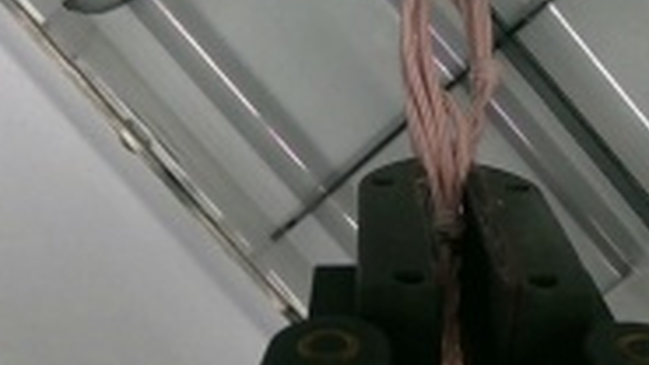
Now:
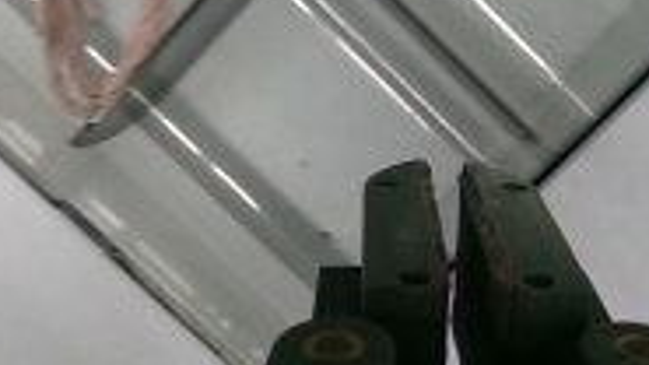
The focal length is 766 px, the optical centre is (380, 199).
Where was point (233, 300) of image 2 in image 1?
out of view
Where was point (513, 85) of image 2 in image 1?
out of view
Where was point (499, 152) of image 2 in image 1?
out of view
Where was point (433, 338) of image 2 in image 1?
on the gripper
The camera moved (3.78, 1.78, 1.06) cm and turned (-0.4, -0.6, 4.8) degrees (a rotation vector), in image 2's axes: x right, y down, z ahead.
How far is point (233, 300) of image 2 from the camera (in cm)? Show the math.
Match in image 1: out of view, so can't triangulate
Depth ≈ 16.8 cm
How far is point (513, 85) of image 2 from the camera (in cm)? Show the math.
Match in image 1: out of view, so can't triangulate
Depth ≈ 15.8 cm
